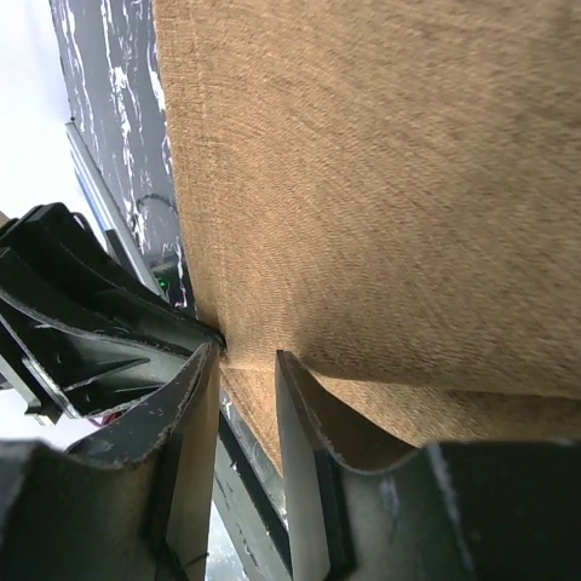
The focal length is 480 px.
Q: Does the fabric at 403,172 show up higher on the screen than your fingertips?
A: Yes
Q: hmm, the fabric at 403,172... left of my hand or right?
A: Right
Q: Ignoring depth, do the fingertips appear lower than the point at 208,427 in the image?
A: No
